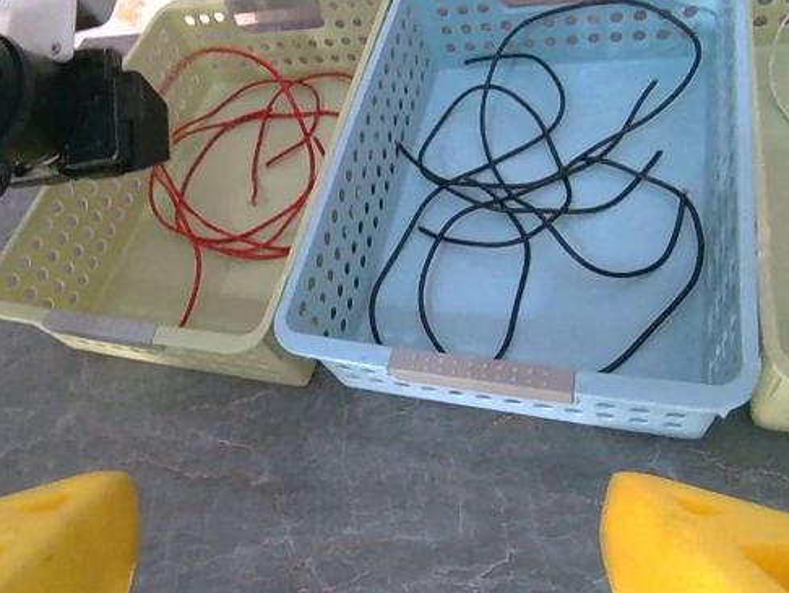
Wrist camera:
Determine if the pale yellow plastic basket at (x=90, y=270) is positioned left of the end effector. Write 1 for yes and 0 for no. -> 1
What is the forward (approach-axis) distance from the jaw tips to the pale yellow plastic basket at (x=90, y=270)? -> 343 millimetres
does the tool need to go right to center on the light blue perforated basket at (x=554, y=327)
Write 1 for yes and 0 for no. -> 1
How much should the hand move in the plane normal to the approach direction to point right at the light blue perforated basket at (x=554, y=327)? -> right by 104 millimetres / down by 115 millimetres
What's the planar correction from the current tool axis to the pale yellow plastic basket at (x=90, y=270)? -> left by 203 millimetres / down by 133 millimetres
